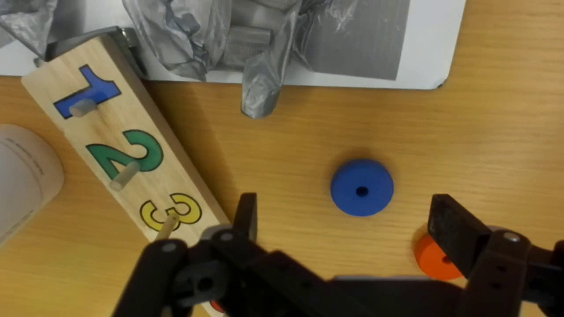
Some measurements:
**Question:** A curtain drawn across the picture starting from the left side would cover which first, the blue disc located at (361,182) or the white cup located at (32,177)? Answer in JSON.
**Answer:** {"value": "the white cup"}

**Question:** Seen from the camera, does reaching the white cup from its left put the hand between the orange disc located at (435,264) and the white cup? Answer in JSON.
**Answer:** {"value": "no"}

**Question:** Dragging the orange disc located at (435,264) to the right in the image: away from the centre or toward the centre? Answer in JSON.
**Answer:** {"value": "away from the centre"}

